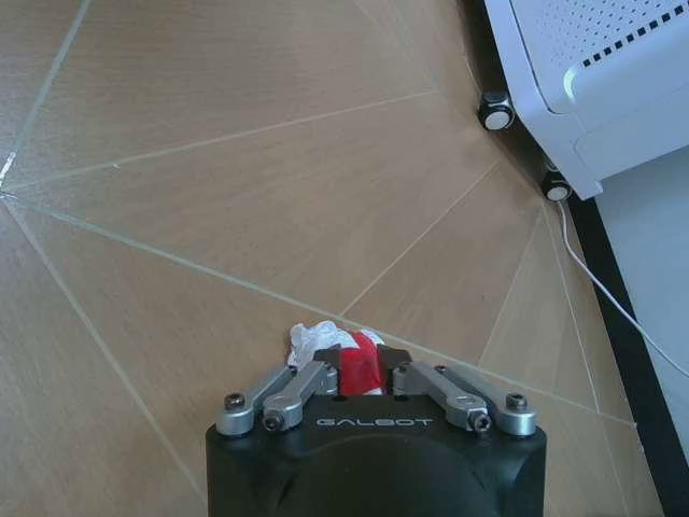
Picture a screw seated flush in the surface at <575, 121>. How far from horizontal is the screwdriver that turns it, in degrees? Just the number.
1

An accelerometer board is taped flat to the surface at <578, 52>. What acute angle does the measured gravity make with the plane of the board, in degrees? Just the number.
2

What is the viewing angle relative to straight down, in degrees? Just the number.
52

